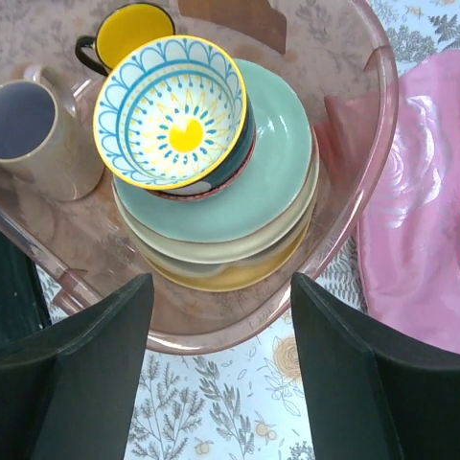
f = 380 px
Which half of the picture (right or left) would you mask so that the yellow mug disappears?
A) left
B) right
A
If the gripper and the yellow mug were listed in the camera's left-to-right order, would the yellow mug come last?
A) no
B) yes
A
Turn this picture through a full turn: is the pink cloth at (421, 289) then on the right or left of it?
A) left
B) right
B
